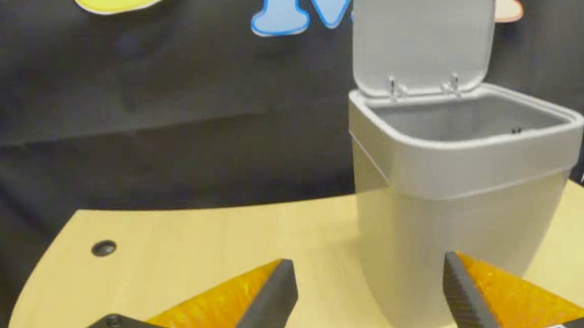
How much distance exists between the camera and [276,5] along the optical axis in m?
0.615

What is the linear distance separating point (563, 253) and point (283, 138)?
2.102 feet

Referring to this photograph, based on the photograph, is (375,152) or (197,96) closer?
(375,152)

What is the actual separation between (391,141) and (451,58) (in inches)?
9.65

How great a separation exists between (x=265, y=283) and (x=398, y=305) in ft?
0.923

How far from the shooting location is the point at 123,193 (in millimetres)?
754

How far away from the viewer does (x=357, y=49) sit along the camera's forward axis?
1.226ft

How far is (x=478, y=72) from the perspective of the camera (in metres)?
0.407

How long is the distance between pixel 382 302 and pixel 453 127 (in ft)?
1.001

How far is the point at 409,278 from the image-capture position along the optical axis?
0.309 meters

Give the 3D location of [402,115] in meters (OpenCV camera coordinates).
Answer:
(0.147, -0.073, 0.411)

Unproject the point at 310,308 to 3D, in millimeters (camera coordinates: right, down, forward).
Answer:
(16, 241, 436)

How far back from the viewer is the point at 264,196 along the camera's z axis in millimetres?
792

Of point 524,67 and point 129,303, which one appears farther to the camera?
point 524,67

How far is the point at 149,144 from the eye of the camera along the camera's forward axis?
0.711 m

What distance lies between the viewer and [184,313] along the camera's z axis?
0.339ft

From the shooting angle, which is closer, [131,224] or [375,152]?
[375,152]

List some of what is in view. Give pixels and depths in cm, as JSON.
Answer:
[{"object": "wooden table", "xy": [174, 253], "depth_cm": 56.9}, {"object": "grey desktop bin", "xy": [464, 234], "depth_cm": 26.9}]
